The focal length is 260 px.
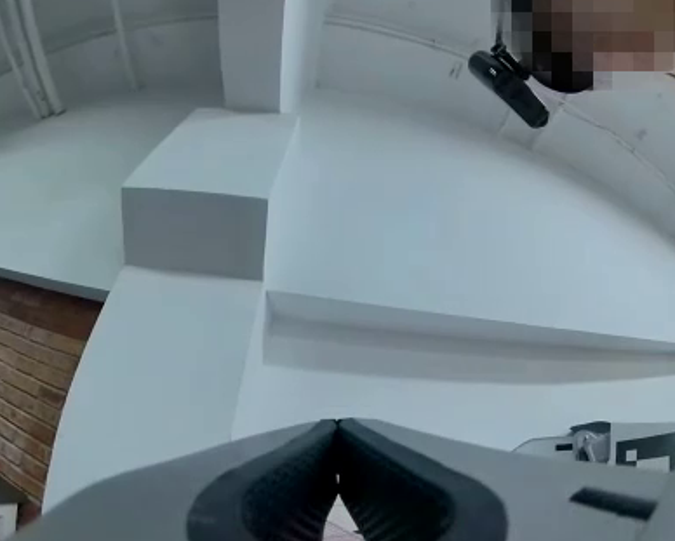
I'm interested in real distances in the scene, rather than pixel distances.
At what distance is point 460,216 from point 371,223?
1.316 ft

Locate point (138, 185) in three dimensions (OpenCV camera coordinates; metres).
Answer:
(-0.519, -0.232, 0.579)

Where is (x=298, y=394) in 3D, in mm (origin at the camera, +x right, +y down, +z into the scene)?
(-109, 344, 680)

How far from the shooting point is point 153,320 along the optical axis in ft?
1.78

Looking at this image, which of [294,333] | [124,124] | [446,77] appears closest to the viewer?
[294,333]

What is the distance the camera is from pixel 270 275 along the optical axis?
0.69 m

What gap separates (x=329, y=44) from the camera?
1.43 metres

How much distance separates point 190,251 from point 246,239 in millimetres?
156

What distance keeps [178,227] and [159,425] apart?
0.47 meters

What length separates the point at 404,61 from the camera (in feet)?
4.85

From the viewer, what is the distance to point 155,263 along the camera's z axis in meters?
0.63

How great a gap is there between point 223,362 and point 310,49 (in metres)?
1.67

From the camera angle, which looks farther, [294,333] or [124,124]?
[124,124]

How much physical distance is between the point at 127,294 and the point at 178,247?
0.18m

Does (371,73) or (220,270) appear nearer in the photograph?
(220,270)

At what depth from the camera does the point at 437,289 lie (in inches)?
30.02

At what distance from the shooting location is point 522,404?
74.3 centimetres

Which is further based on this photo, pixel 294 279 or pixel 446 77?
pixel 446 77

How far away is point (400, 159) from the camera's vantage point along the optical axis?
1195 mm

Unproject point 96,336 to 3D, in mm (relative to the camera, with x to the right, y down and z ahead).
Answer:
(-588, 153, 492)

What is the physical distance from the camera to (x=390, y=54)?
145.2cm

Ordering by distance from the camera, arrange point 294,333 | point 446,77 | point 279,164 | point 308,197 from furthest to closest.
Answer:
point 446,77, point 308,197, point 294,333, point 279,164

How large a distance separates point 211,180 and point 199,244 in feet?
0.55
